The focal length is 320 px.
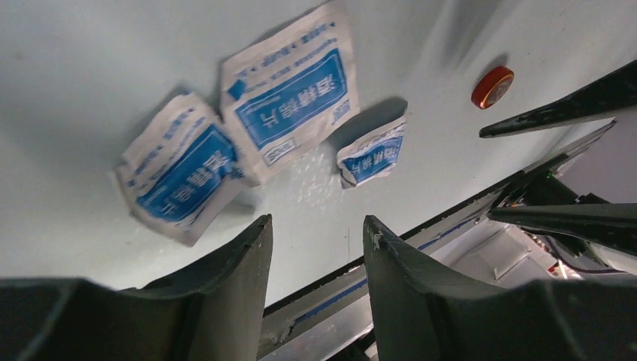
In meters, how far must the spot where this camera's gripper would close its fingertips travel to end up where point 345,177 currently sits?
0.029

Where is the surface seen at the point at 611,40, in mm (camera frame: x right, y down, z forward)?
(242, -117, 267)

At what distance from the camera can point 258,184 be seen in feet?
0.413

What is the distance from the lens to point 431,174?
0.822ft

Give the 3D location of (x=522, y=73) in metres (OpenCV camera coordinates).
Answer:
(0.132, -0.071, 0.210)

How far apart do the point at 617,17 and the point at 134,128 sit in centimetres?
32.5

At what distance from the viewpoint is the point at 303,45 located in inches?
3.82

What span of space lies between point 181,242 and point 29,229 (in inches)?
1.79

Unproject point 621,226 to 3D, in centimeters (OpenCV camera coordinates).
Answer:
(11.4, 1.7, 12.2)

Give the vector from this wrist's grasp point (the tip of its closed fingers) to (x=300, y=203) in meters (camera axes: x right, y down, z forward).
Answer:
(-0.009, -0.008, 0.018)

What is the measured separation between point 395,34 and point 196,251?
122 mm

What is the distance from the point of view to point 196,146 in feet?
0.324

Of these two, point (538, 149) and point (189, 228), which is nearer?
point (189, 228)

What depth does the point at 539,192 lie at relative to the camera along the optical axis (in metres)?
0.517

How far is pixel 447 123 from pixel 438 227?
22.9cm

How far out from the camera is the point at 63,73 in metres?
0.069

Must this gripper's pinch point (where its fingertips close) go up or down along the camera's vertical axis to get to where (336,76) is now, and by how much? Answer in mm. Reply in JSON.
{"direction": "up", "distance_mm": 55}

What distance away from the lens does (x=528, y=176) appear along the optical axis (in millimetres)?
500

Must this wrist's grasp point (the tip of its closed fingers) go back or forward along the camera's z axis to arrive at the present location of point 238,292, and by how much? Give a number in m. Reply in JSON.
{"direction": "back", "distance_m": 0.065}

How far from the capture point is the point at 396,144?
16.8 cm

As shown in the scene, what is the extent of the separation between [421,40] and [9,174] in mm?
137

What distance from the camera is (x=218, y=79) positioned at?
0.090 m

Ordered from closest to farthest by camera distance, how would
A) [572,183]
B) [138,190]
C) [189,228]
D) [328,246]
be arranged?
1. [138,190]
2. [189,228]
3. [328,246]
4. [572,183]

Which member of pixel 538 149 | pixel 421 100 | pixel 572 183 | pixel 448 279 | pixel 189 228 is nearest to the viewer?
pixel 448 279

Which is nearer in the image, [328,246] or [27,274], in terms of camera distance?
[27,274]

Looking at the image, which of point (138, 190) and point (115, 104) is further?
point (138, 190)

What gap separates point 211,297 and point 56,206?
0.061 meters
